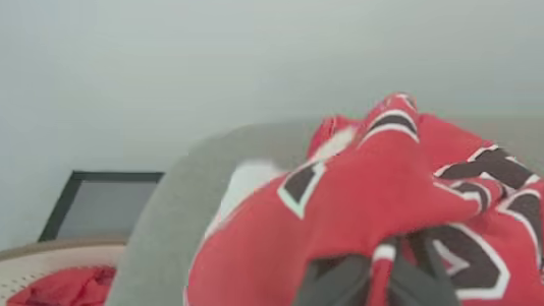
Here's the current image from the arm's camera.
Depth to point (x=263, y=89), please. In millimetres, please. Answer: 606 mm
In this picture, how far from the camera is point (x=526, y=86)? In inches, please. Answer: 19.5 in
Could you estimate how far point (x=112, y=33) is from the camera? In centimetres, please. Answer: 58.4 cm
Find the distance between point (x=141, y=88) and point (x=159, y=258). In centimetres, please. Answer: 34.4 cm
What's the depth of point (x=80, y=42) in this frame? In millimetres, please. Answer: 614 mm
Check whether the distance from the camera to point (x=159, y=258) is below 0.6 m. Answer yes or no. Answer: yes
